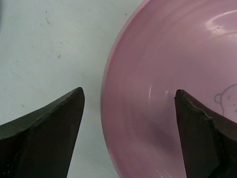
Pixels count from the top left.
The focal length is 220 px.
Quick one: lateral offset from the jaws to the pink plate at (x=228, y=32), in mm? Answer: Right by 70 millimetres.
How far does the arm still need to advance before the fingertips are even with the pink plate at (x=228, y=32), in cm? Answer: 3.7 centimetres.
